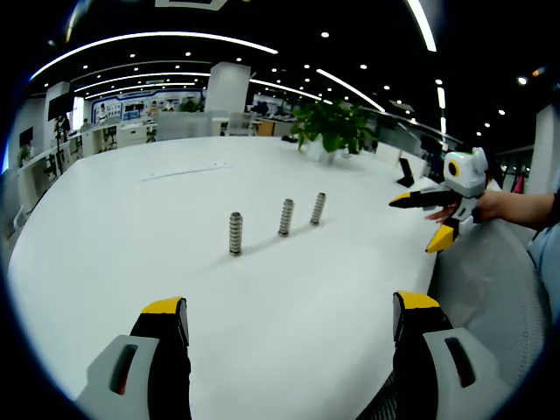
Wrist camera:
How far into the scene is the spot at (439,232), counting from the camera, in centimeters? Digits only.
18.6

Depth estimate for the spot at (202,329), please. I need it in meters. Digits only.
0.134

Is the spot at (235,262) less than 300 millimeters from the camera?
Yep

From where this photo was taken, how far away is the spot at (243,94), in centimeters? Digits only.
465.2

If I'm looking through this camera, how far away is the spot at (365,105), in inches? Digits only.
213.9

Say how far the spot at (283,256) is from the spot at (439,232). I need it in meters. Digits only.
0.220

